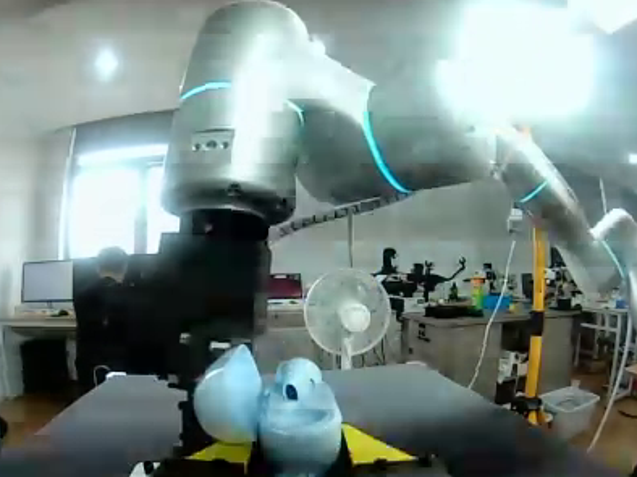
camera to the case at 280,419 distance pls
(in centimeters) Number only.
8.4
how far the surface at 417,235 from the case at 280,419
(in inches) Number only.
120.5
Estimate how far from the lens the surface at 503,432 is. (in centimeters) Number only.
32.9
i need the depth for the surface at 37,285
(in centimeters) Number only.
208.7
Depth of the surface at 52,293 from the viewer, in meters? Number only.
2.106
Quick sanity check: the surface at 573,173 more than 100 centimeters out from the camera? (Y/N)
Y
